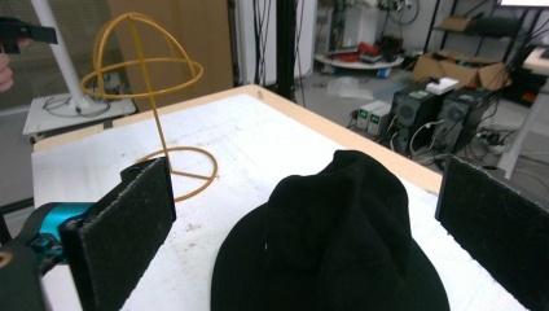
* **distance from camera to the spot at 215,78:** 7 ft
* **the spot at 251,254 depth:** 1 ft
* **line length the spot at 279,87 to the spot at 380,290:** 5 ft
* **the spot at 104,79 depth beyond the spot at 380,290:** 7 ft
